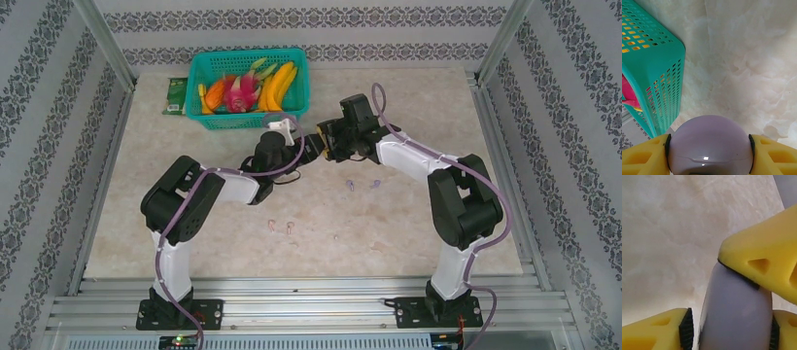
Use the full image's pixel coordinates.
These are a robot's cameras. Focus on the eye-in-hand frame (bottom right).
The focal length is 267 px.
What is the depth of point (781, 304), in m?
0.392
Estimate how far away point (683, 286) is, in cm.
24.1
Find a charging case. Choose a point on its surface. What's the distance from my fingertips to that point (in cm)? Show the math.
Where the fingertips would meet: at (729, 322), depth ≈ 9.4 cm
Charging case: at (731, 325), depth ≈ 7.2 cm
Forward = object depth − fingertip depth = 7.2 − 9.4 = -2.2 cm
Right of the fingertips ≈ 0.0 cm
Down from the fingertips ≈ -0.7 cm
Distance = √(forward² + right² + down²) = √((-2.2)² + 0.0² + (-0.7)²) = 2.3 cm
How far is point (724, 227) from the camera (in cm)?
34.3
